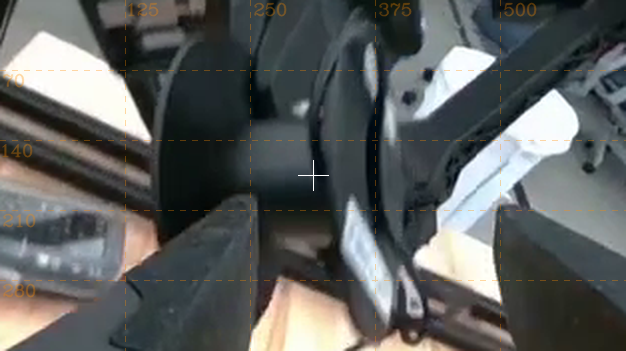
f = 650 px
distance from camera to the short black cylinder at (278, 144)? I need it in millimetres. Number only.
151
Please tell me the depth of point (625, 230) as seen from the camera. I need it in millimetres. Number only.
3103
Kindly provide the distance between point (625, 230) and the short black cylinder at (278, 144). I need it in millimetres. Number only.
3325
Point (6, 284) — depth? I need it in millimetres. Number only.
434
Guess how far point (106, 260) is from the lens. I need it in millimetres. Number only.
474
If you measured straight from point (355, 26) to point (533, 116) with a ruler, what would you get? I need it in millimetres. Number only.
1660
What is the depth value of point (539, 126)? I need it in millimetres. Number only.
1712
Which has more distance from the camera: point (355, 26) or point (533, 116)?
point (533, 116)
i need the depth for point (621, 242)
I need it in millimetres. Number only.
2984
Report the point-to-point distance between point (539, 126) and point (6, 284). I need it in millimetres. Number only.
1526
